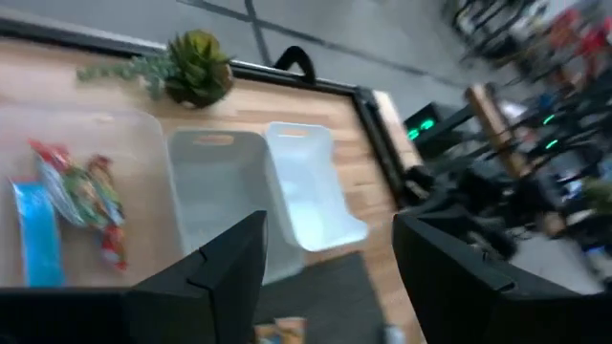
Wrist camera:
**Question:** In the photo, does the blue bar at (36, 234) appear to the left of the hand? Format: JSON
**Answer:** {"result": true}

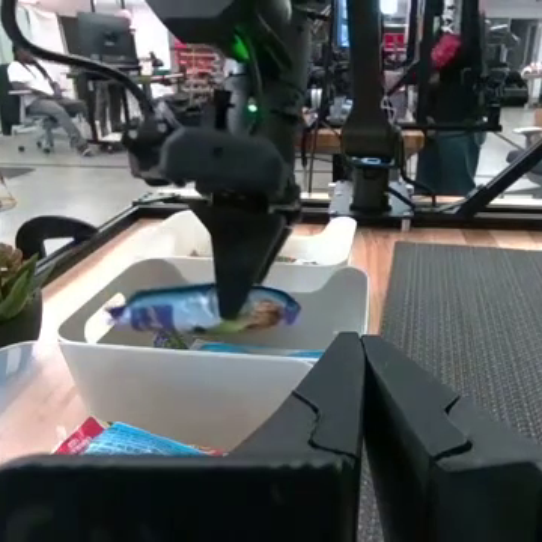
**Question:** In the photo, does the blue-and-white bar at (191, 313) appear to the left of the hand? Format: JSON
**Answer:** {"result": true}

